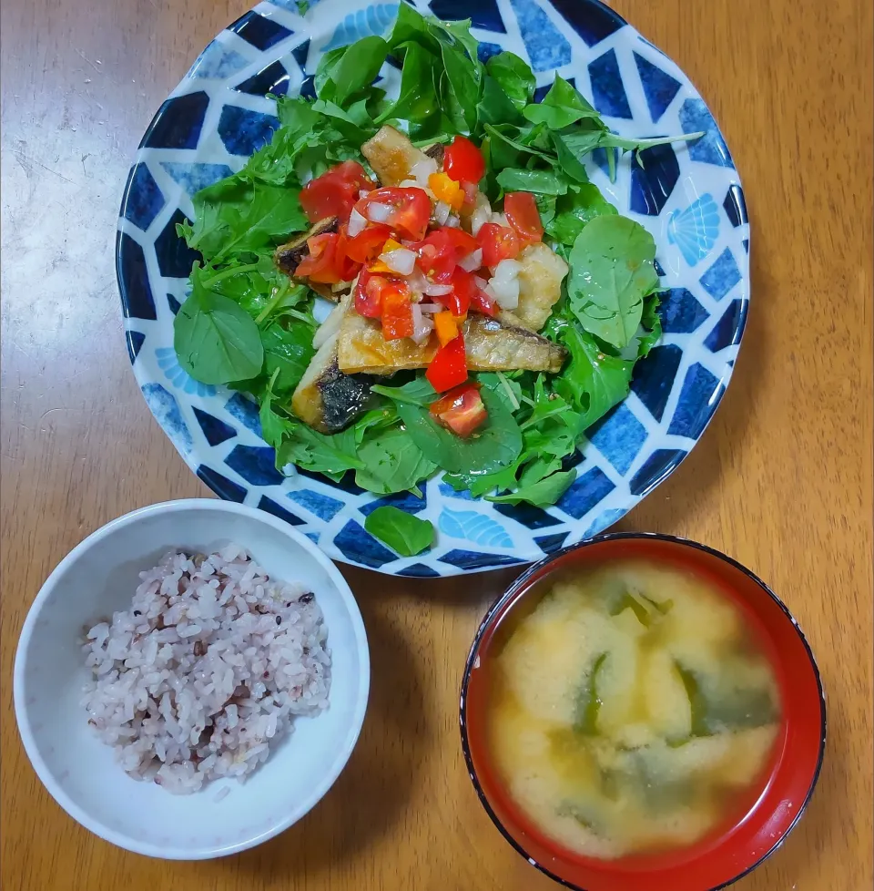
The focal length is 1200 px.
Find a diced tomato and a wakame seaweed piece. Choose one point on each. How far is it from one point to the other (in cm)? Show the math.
Diced tomato: at (334, 192), depth ≈ 42.3 cm
Wakame seaweed piece: at (726, 706), depth ≈ 39.3 cm
Difference across the image ≈ 21.8 cm
Depth difference = 42.3 − 39.3 = 3.0 cm
Total distance = √(difference across the image² + depth difference²) = √(21.8² + 3.0²) = 22.0 cm
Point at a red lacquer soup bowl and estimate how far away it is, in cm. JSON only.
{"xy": [761, 801], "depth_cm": 39.1}
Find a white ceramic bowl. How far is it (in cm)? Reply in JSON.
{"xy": [94, 759], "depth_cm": 38.8}
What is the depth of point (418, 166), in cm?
41.6
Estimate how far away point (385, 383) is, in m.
0.432
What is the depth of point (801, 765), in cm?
38.5
